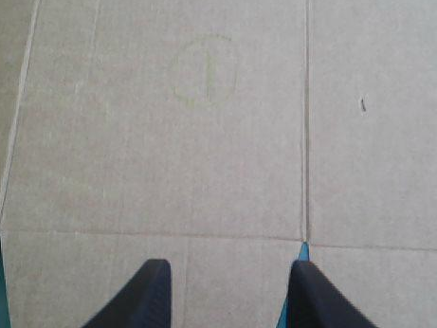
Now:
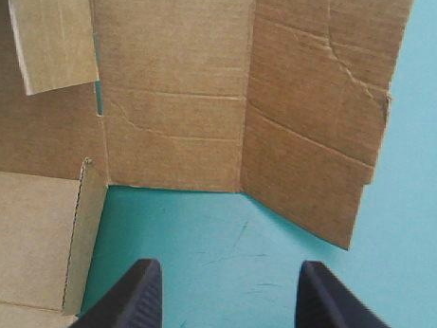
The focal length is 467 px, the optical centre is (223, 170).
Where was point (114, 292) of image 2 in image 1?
on the gripper
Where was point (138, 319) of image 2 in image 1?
on the gripper
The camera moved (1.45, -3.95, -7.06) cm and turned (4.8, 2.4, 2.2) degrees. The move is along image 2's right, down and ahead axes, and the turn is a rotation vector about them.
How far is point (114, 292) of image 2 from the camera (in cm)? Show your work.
Same point in image 1: it moves with the camera, so can't triangulate
Depth by eye: about 9.8 cm
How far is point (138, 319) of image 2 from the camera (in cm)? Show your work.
Same point in image 1: it moves with the camera, so can't triangulate
Depth by eye: about 9.5 cm
